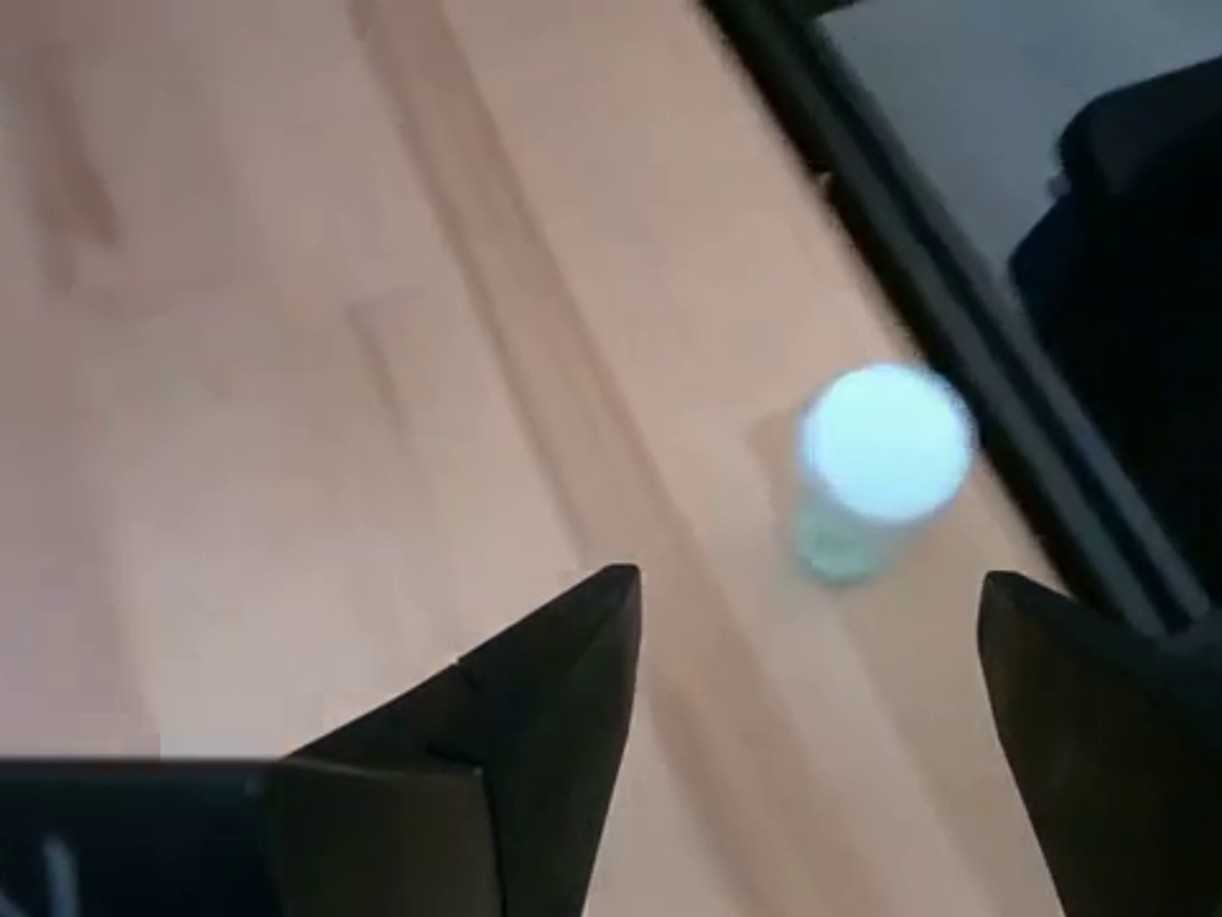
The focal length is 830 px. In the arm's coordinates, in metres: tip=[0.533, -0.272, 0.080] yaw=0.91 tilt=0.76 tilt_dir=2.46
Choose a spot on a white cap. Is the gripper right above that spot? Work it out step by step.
White cap: pixel (887, 431)
Spot straight below the gripper: (779, 697)
Error right in the image ≈ 0.015 m
Error up in the image ≈ 0.032 m
Image right, in the arm's axes = (cos(yaw), sin(yaw)) = (cos(0.91), sin(0.91)) = (0.614, 0.790)
Image up, in the arm's axes = (-sin(yaw), cos(yaw)) = (-0.790, 0.614)
Move = error right × image right + error up × image up = 0.015 × (0.614, 0.790) + 0.032 × (-0.790, 0.614) = (-0.016, 0.031) m
New position = tip + move = (0.533, -0.272) + (-0.016, 0.031) = (0.517, -0.241) m
Distance to move = √((-0.016)² + 0.031²) = 0.035 m
Lined up (within 0.02 m)? 0.035 ≥ 0.02, so no
